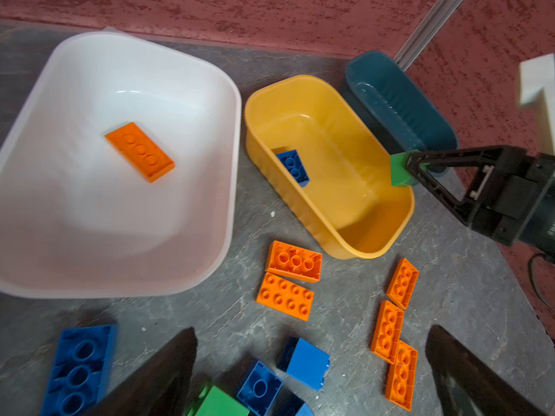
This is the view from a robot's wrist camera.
Would the white tub at pixel (71, 216) need to be nudged right or left to be horizontally centred in the image?
1) right 2) left
-> 1) right
For the orange brick at pixel (139, 151) to reach the teal tub at pixel (395, 104), which depth direction relative to the camera is needed: farther or closer?
1) farther 2) closer
-> 1) farther
To be placed on the teal tub at pixel (395, 104), does the white tub at pixel (71, 216) have to go down or up in the frame?
1) up 2) down
-> 1) up
